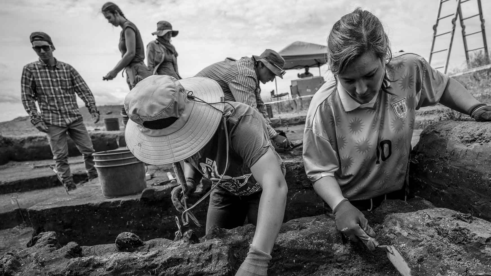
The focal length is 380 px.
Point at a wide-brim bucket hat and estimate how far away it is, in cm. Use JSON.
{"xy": [171, 118], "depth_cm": 107.7}
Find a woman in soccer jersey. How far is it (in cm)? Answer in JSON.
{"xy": [370, 120], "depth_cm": 126.9}
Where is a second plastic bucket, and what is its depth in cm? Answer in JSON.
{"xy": [120, 172], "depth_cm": 232.8}
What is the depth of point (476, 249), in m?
0.94
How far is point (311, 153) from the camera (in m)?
1.28
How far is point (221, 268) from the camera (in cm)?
113.4
